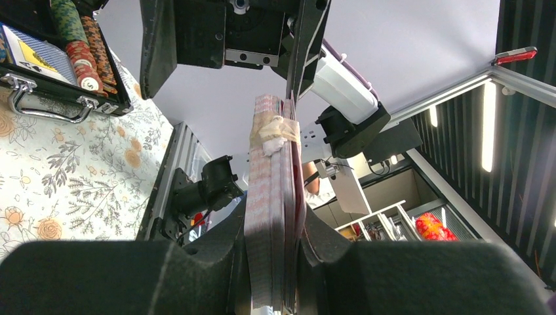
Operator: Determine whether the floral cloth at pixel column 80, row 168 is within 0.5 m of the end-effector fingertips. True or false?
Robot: True
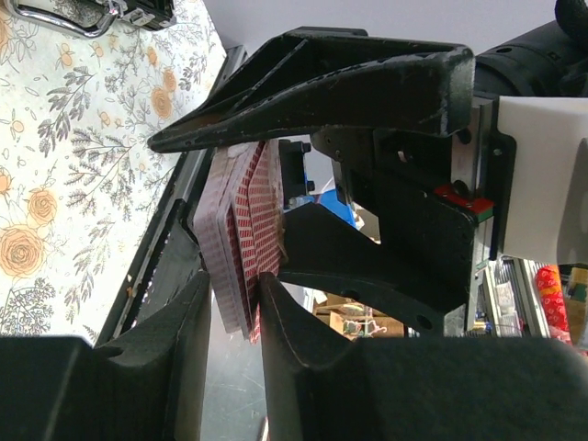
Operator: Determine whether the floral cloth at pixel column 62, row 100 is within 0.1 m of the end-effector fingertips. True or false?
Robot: False
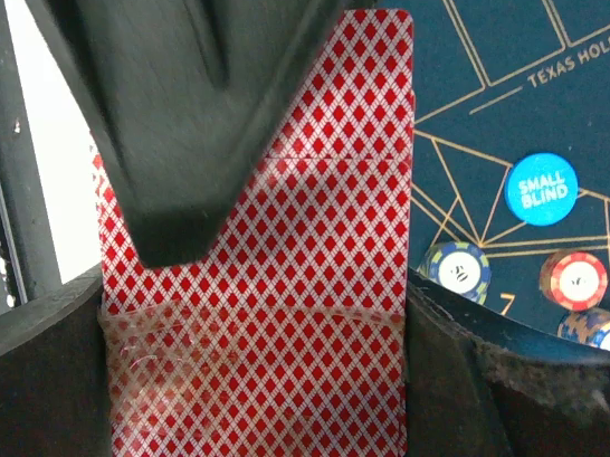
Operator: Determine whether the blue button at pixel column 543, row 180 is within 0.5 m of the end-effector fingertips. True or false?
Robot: True
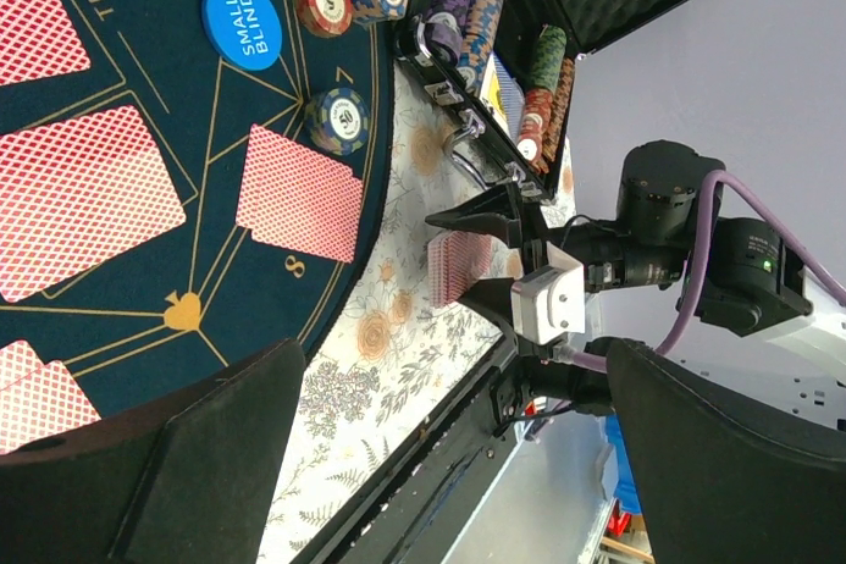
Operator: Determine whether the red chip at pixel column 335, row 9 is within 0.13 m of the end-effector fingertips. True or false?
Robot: False
